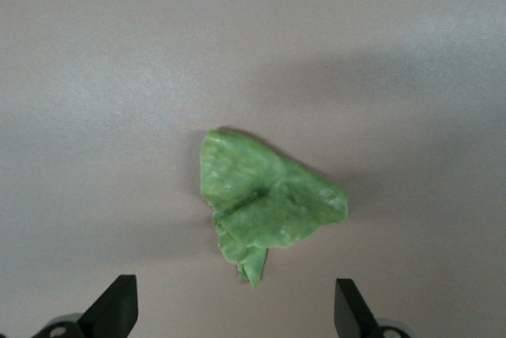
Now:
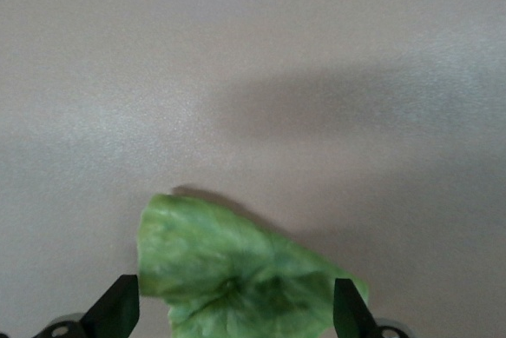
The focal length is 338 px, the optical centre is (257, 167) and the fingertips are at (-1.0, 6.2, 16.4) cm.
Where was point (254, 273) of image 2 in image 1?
[273, 182]
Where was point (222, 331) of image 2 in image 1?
[251, 222]
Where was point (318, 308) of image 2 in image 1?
[315, 209]
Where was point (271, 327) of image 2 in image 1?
[283, 220]
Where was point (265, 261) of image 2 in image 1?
[281, 175]
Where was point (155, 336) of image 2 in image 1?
[206, 225]
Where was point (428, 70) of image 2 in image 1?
[420, 53]
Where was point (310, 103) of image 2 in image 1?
[322, 76]
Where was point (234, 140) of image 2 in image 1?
[262, 96]
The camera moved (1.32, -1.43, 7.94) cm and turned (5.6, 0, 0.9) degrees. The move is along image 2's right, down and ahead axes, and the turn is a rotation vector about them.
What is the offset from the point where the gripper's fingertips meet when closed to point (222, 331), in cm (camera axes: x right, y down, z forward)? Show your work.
In image 1: (251, 222)
Lens distortion: small
Corrected for the turn = (251, 222) rotated by (-5.6, 0, -0.9) degrees = (252, 257)
Shift in y = 257 - 331 = -74 px
Pixels from centre = 257 - 167 = 90 px
Depth = (focal length · move down - pixels from centre · move ahead) / shift = (338 · (-1.43) - 90 · 7.94) / (-74) = (-483.34 - 714.6) / (-74) = -1197.94 / (-74) = 16.2 cm
Right of the camera = (x - centre x) · depth / focal length = (222 - 257) · 16.2 / 338 = -1.7 cm
Down from the camera = (y - centre y) · depth / focal length = (331 - 167) · 16.2 / 338 = 7.9 cm
From the fingertips = (right, down, depth) - fingertips = (-1.7, 7.9, 16.2) - (-1.0, 6.2, 16.4) = (-0.7, 1.7, -0.2) cm
Is that point where the fingertips would close? maybe
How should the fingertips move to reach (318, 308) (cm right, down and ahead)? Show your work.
In image 1: (315, 209)
Lens distortion: small
Corrected for the turn = (315, 209) rotated by (-5.6, 0, -0.9) degrees = (317, 242)
Shift in y = 242 - 308 = -66 px
Pixels from centre = 242 - 167 = 75 px
Depth = (focal length · move down - pixels from centre · move ahead) / shift = (338 · (-1.43) - 75 · 7.94) / (-66) = (-483.34 - 595.5) / (-66) = -1078.84 / (-66) = 16.3 cm
Right of the camera = (x - centre x) · depth / focal length = (318 - 257) · 16.3 / 338 = 2.9 cm
Down from the camera = (y - centre y) · depth / focal length = (308 - 167) · 16.3 / 338 = 6.8 cm
From the fingertips = (right, down, depth) - fingertips = (2.9, 6.8, 16.3) - (-1.0, 6.2, 16.4) = (3.9, 0.6, -0.1) cm
Is that point where the fingertips would close? maybe
